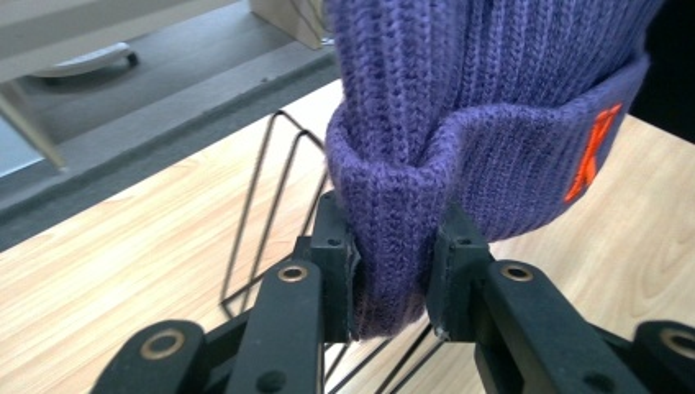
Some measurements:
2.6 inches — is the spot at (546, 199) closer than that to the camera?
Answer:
no
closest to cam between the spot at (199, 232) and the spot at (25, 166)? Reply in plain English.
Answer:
The spot at (199, 232) is nearer the lens.
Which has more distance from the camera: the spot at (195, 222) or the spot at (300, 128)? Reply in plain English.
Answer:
The spot at (300, 128) sits farther back.
